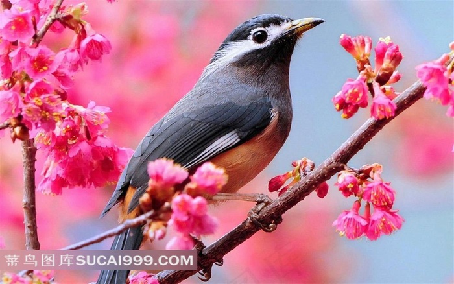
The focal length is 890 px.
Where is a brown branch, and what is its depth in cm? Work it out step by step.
Pixel: (296, 190)
Opposite edges: (160, 282), (425, 89)
Size in pixels = √((425 - 160)² + (282 - 89)²) = 328 px
Real size ≈ 14.8 cm
Distance = focal length × real size / size in pixels = 890 × 14.8 / 328 = 40.2 cm
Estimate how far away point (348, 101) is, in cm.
37.6
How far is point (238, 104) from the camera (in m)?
0.500
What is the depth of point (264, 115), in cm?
49.6
